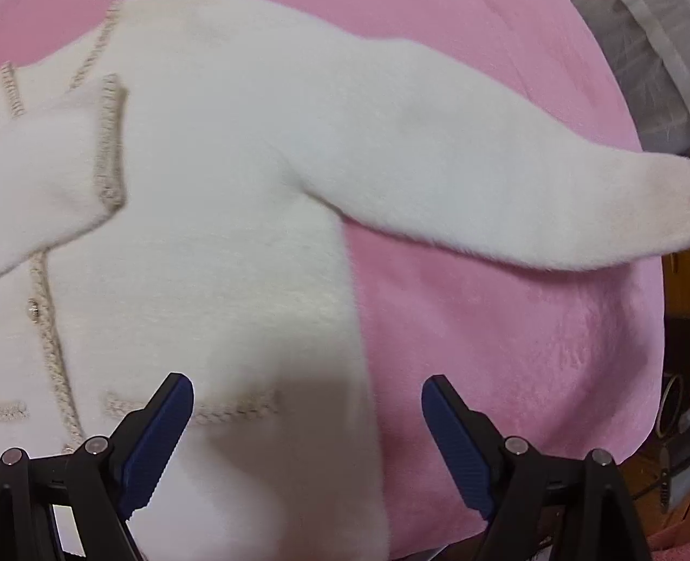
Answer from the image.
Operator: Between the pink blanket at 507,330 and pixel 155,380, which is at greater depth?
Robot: The pink blanket at 507,330 is the farther one.
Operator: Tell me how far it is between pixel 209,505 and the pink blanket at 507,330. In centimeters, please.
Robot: They're about 31.9 cm apart.
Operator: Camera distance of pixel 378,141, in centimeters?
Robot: I'd estimate 26.6 cm.
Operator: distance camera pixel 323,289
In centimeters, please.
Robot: Close to 25.7 cm.
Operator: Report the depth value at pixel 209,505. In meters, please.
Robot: Close to 0.223 m.
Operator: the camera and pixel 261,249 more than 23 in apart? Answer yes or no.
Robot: no
